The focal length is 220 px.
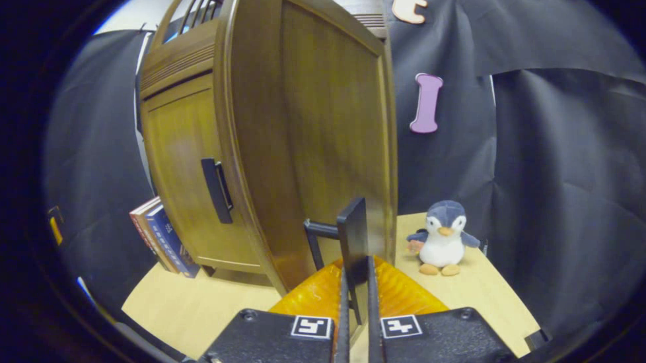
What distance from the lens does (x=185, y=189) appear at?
0.405m

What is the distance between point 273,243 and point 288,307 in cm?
5.9

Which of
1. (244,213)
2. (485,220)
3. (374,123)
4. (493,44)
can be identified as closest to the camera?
(244,213)

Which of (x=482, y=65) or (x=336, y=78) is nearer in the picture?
(x=336, y=78)

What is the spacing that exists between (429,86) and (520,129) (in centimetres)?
44.1

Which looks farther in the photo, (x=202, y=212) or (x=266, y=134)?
(x=202, y=212)

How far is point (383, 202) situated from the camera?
352mm

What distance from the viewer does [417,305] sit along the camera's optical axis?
0.238 ft

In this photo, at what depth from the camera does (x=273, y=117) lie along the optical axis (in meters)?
0.126

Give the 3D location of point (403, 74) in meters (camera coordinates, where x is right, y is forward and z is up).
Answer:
(0.321, 0.724, 0.513)

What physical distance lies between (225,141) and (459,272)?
0.611 meters

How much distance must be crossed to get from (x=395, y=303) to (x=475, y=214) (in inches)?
42.38

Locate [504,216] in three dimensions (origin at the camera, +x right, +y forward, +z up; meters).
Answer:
(0.797, 0.663, -0.190)

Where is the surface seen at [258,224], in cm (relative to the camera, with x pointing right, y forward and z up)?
(-4.1, 12.4, -3.0)

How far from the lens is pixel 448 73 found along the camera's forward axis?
0.705 m

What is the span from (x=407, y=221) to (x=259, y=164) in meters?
0.740

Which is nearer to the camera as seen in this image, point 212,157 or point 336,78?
point 336,78

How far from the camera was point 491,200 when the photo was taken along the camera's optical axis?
0.787 m

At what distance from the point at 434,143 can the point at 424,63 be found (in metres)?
0.421

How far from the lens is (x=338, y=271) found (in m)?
0.122

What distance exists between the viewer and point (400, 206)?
936mm

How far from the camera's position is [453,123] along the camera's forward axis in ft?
2.564

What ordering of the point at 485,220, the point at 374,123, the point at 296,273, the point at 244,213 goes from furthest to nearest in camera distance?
the point at 485,220
the point at 374,123
the point at 296,273
the point at 244,213
